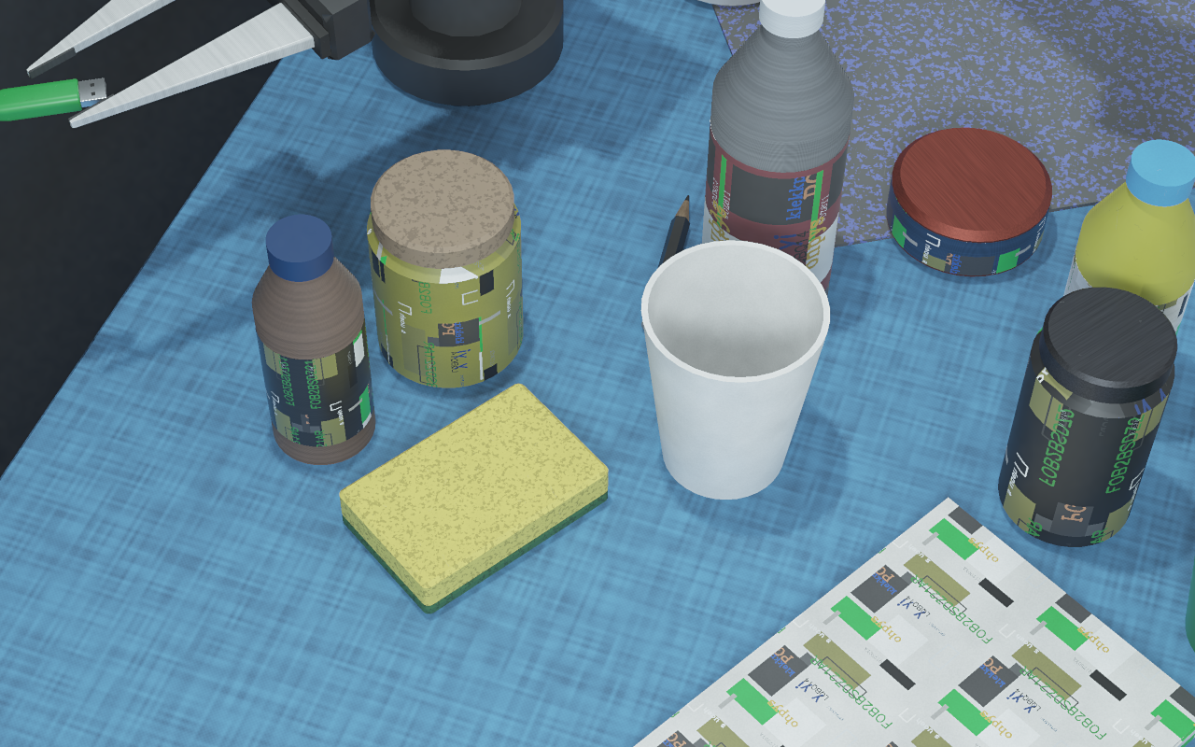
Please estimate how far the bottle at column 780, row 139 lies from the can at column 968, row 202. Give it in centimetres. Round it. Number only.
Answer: 16
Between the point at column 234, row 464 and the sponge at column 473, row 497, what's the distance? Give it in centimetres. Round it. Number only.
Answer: 13
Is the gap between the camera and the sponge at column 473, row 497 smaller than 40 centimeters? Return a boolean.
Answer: False
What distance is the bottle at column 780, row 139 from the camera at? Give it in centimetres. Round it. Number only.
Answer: 103
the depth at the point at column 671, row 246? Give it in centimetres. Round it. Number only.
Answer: 117
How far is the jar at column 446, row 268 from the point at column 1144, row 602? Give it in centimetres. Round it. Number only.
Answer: 37
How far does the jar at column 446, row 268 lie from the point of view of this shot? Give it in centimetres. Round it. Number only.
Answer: 105
